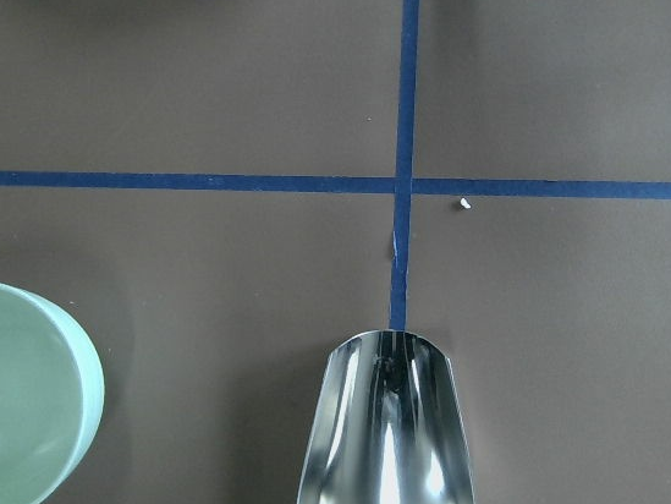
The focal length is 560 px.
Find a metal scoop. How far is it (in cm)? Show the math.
Position in the image: (386, 480)
Edges: (309, 442), (465, 442)
Span in the image = 465 - 309 = 156 px
Actual span ≈ 8.8 cm
Distance from the camera = focal length · actual span / span in the image = 560 · 8.8 / 156 = 31.6 cm
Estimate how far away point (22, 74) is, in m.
0.379
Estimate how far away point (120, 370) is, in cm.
36.6
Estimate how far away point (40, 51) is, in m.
0.378
